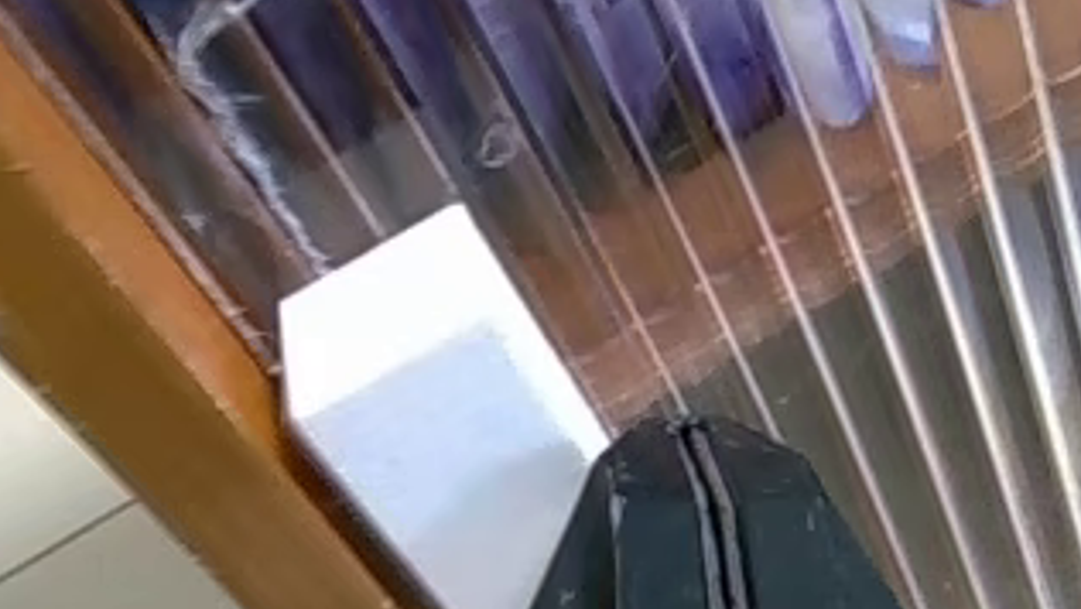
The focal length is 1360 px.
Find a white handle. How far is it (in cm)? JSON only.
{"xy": [436, 429], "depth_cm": 9.8}
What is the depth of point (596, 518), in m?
0.092
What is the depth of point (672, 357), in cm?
11.8
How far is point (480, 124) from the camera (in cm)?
10.4
